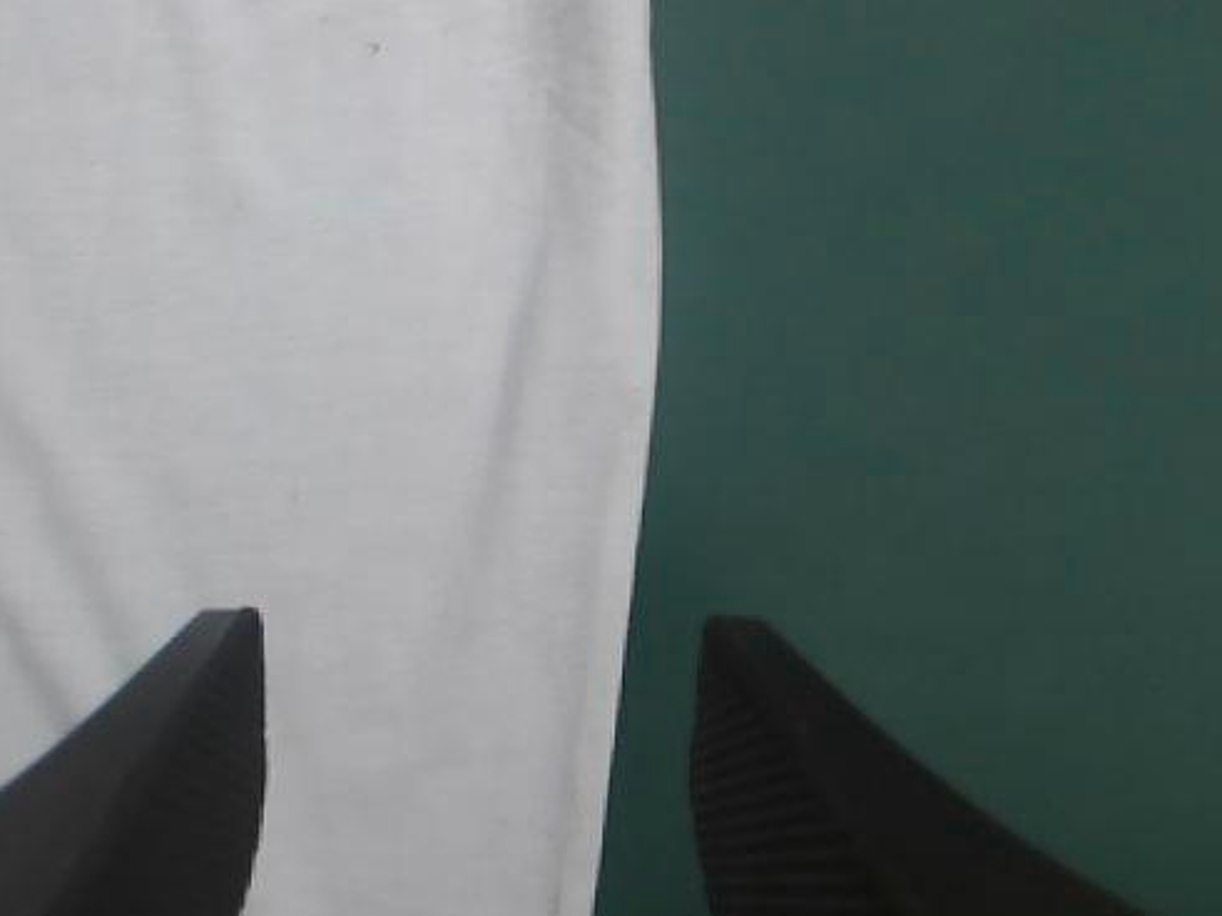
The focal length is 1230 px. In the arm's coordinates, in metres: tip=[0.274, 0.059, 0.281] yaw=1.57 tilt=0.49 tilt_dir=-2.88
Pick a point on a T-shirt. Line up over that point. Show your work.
T-shirt: at (120, 215)
Going straight down, the gripper lands at: (569, 585)
Error right in the image ≈ -0.121 m
Error up in the image ≈ 0.096 m
Image right, in the arm's axes = (cos(yaw), sin(yaw)) = (cos(1.57), sin(1.57)) = (0.001, 1.000)
Image up, in the arm's axes = (-sin(yaw), cos(yaw)) = (-1.000, 0.001)
Move = error right × image right + error up × image up = -0.121 × (0.001, 1.000) + 0.096 × (-1.000, 0.001) = (-0.096, -0.121) m
New position = tip + move = (0.274, 0.059) + (-0.096, -0.121) = (0.178, -0.062) m
Length of the move = √((-0.096)² + (-0.121)²) = 0.154 m
Already lined up (within 0.02 m)? 0.154 ≥ 0.02, so no
